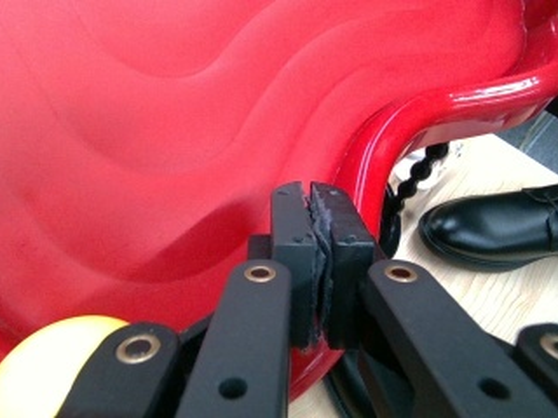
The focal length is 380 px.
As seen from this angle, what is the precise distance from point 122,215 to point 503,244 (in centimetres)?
43.8

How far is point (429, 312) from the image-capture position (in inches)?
2.51

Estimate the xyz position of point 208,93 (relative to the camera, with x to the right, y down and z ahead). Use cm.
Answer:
(-2.5, -4.0, 13.1)

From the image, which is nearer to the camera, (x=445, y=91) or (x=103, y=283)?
(x=103, y=283)

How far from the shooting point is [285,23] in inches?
5.50

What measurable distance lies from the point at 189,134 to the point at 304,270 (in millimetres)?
71

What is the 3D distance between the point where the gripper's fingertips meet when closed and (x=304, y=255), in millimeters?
31

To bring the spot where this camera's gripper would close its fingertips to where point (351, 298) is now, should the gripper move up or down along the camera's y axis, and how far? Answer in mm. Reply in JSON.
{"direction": "down", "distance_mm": 18}

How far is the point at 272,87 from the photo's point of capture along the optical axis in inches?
5.55

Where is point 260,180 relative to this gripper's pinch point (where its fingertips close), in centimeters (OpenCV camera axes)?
(-1.4, -1.3, 2.9)

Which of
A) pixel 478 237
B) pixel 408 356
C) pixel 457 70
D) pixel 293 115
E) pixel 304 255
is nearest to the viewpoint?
pixel 408 356

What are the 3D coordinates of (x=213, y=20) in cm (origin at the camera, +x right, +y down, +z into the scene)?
(-2.2, -6.4, 12.8)

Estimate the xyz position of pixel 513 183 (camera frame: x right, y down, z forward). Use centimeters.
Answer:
(33.1, -3.6, 54.1)

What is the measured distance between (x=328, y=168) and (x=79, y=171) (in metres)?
0.09

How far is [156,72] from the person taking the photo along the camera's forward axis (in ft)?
0.40

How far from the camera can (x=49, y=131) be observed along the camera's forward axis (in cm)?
11.0

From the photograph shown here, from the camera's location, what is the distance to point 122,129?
0.12 metres

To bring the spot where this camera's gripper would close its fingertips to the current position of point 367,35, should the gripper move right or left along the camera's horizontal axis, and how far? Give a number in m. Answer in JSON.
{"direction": "right", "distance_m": 0.029}

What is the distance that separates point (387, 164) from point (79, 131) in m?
0.10

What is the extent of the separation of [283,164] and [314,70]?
1.53 inches

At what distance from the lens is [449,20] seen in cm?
17.0

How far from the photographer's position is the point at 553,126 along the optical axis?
1.52m

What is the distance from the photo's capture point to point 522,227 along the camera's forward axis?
0.43m

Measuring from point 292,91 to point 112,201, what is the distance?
0.08m

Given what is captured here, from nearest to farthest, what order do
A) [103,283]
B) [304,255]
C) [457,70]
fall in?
1. [304,255]
2. [103,283]
3. [457,70]

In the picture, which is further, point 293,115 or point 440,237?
point 440,237

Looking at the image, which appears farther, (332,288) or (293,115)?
(293,115)
